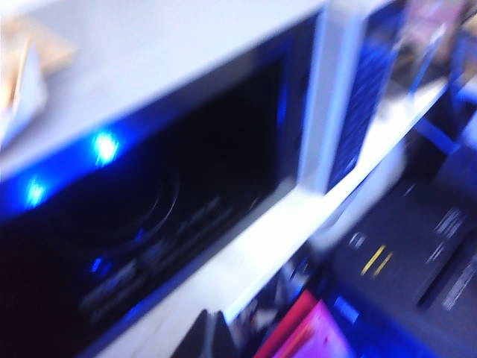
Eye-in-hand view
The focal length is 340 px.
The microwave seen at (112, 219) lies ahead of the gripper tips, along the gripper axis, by 25.8 cm.
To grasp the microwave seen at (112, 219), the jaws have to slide left.
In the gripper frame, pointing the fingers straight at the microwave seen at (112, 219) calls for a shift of 14.8 cm to the left and 15.3 cm down.
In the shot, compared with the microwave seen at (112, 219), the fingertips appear lower.
